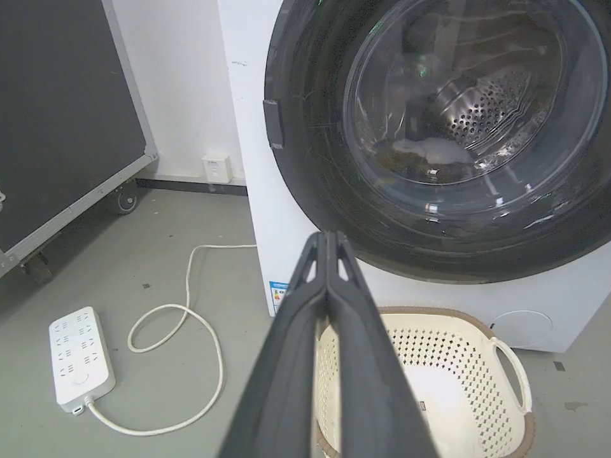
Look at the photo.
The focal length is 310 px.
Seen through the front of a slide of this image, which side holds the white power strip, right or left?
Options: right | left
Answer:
left
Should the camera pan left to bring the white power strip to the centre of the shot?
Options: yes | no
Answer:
yes
